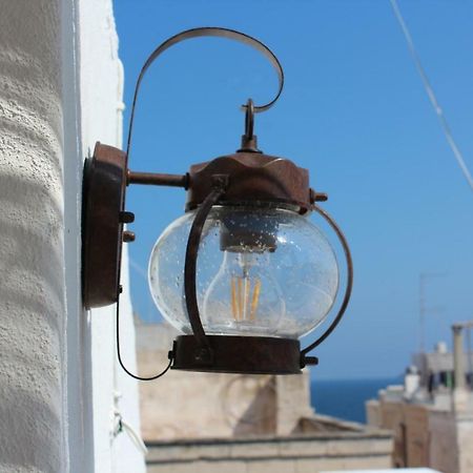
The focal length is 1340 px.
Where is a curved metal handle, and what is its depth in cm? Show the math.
Pixel: (192, 261)
Opposite edges: (199, 343), (222, 177)
Span in pixels = sqrt((222 - 199)^2 + (343 - 177)^2) = 168 px
Physical span ≈ 12.9 cm
Depth = focal length * physical span / span in pixels = 1340 * 12.9 / 168 = 102.9 cm
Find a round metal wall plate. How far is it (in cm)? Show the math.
Pixel: (103, 225)
Opposite edges: (99, 305), (105, 145)
Span in pixels = sqrt((105 - 99)^2 + (305 - 145)^2) = 160 px
Physical span ≈ 12.3 cm
Depth = focal length * physical span / span in pixels = 1340 * 12.3 / 160 = 103.0 cm
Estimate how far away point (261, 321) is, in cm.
108.4
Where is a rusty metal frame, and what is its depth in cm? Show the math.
Pixel: (202, 194)
Opposite edges: (161, 46), (230, 371)
Span in pixels = sqrt((230 - 161)^2 + (371 - 46)^2) = 332 px
Physical span ≈ 26.2 cm
Depth = focal length * physical span / span in pixels = 1340 * 26.2 / 332 = 105.7 cm
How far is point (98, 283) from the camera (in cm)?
105.2
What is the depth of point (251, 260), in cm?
109.2
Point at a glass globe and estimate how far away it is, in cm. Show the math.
Pixel: (247, 273)
Opposite edges: (150, 269), (337, 275)
Span in pixels = sqrt((337 - 150)^2 + (275 - 269)^2) = 187 px
Physical span ≈ 15.1 cm
Depth = focal length * physical span / span in pixels = 1340 * 15.1 / 187 = 108.2 cm
